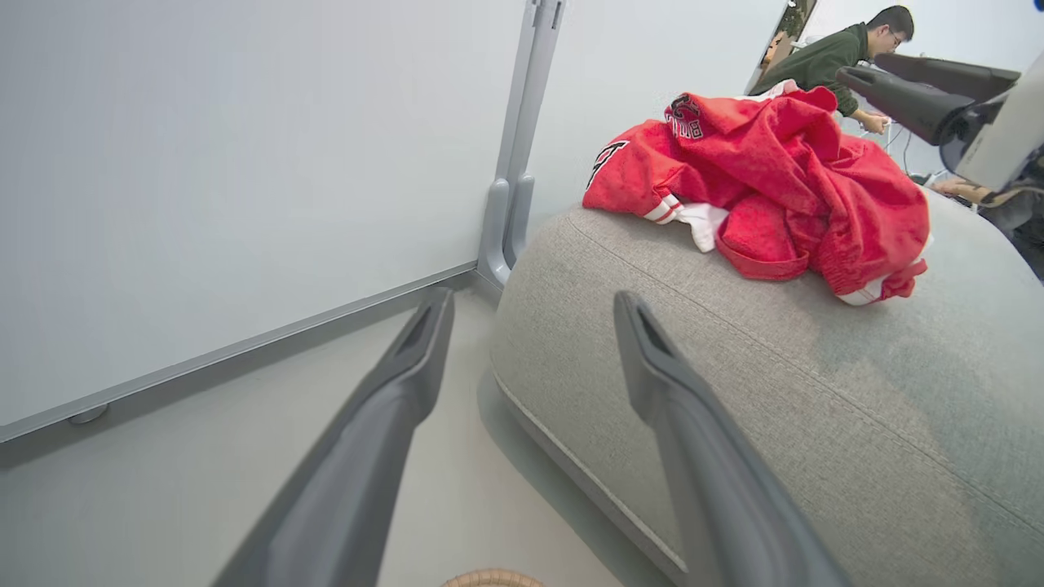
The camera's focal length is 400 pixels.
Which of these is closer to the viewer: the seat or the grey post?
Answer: The seat.
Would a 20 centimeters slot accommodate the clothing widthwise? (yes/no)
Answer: Yes.
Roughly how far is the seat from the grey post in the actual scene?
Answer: 53.6 centimeters.
